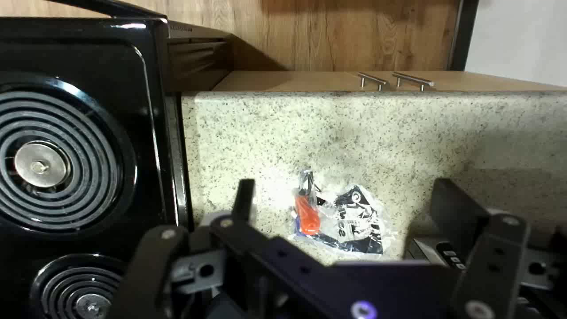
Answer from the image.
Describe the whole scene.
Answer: A camera looks down on a kitchen with a black coil-burner stove on the left and a pale speckled countertop beside it. A clear plastic bag with orange and black contents lies on the counter, and black gripper parts reach in from the bottom. Wood-look flooring and two metal cabinet handles can be seen near the top.
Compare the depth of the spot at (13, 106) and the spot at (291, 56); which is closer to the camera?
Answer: the spot at (13, 106)
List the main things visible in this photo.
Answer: Stove, countertop, plastic bag, cabinet handles, wood floor, gripper
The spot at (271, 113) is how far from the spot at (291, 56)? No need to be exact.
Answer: 89 centimetres
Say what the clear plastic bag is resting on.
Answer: The speckled countertop
